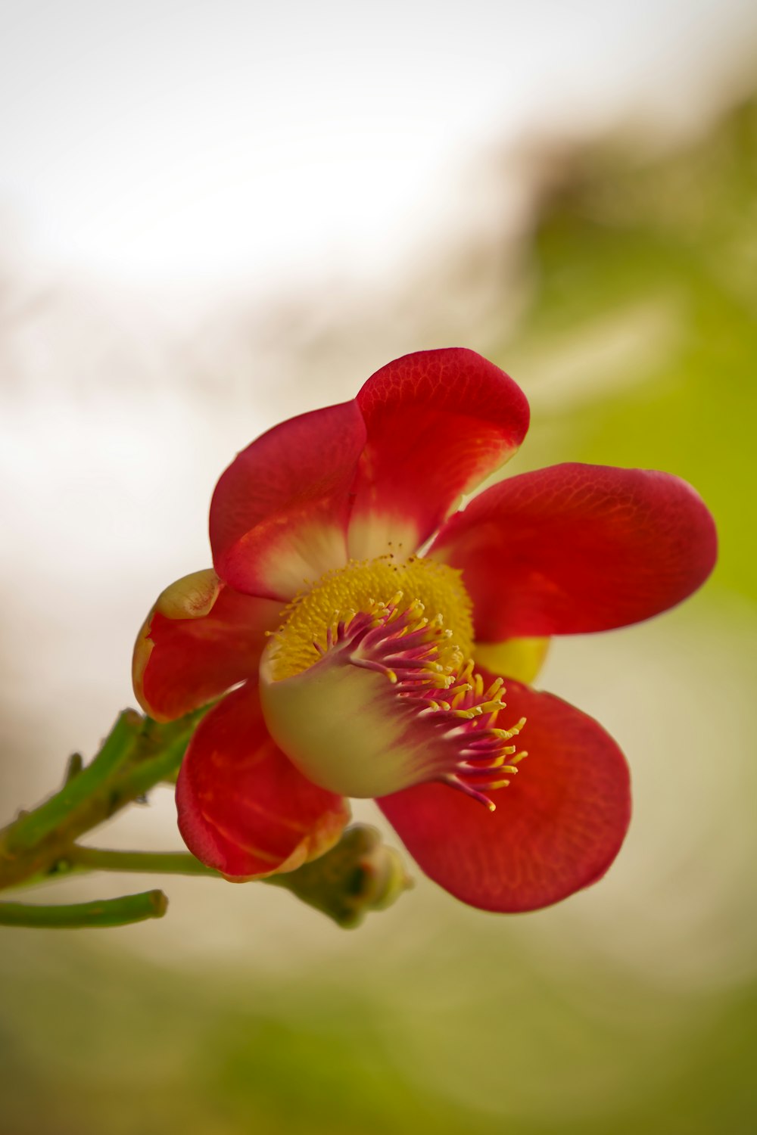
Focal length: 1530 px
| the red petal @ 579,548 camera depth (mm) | 253 |
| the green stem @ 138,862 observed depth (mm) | 233 |
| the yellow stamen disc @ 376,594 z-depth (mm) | 242 |
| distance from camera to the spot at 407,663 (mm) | 217 |
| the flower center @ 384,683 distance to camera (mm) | 216 |
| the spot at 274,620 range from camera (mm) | 242 |
